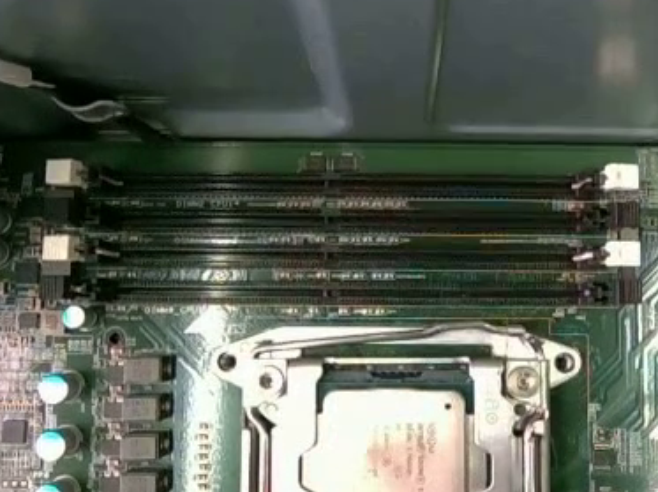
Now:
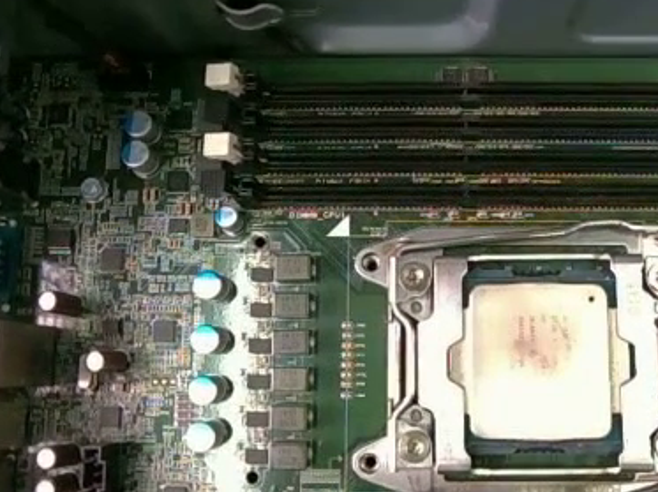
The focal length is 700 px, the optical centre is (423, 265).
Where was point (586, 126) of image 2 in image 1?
[453, 219]
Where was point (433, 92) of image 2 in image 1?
[293, 184]
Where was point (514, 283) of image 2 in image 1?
[370, 388]
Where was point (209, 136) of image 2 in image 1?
[48, 238]
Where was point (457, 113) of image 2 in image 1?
[318, 206]
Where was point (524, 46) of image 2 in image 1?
[391, 133]
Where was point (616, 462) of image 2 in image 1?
out of view
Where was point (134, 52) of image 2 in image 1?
out of view
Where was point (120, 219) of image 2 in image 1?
out of view
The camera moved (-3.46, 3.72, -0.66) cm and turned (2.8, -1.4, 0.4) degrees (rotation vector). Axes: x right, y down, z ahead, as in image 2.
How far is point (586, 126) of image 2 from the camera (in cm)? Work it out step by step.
Match in image 1: (453, 219)
Lens distortion: small
With the camera's turn undone = (453, 219) rotated by (-2.8, 1.4, -0.4) degrees = (470, 253)
Parallax in y = 253 - 126 = 127 px
Pixels from centre = 253 - 265 = -12 px
Depth = (focal length * move down - pixels from centre * move ahead) / parallax = (700 * 3.72 - (-12) * (-0.66)) / 127 = (2604 - 7.92) / 127 = 2596.08 / 127 = 20.4 cm
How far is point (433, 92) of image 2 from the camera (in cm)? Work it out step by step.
Match in image 1: (293, 184)
Lens distortion: small
With the camera's turn undone = (293, 184) rotated by (-2.8, 1.4, -0.4) degrees = (311, 220)
Parallax in y = 220 - 92 = 128 px
Pixels from centre = 220 - 265 = -45 px
Depth = (focal length * move down - pixels from centre * move ahead) / parallax = (700 * 3.72 - (-45) * (-0.66)) / 128 = (2604 - 29.7) / 128 = 2574.3 / 128 = 20.1 cm
